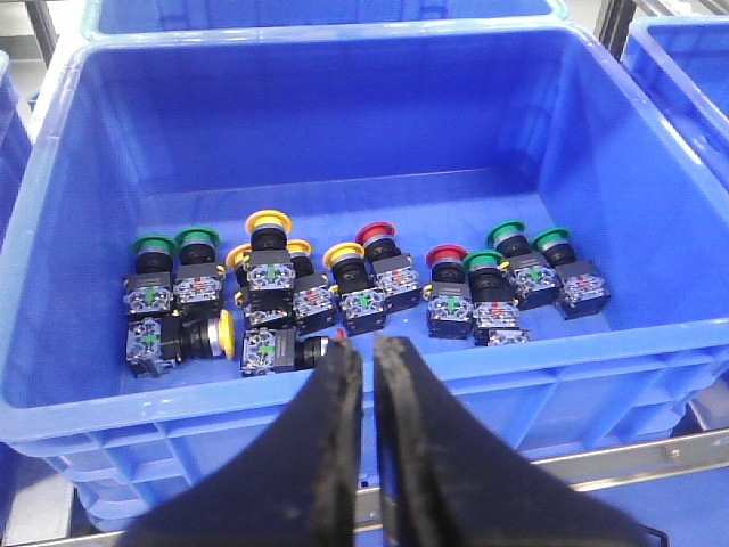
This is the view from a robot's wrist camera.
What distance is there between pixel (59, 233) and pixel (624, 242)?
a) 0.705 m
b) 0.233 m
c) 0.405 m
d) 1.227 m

c) 0.405 m

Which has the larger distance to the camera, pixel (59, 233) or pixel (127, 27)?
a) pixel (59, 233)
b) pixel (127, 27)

b) pixel (127, 27)

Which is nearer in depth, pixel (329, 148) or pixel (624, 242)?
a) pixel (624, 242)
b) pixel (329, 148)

a) pixel (624, 242)

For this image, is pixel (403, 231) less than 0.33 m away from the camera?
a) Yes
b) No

b) No

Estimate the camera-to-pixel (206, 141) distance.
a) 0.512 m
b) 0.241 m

a) 0.512 m

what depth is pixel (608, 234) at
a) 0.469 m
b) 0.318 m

a) 0.469 m

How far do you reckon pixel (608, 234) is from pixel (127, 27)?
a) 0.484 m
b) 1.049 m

a) 0.484 m

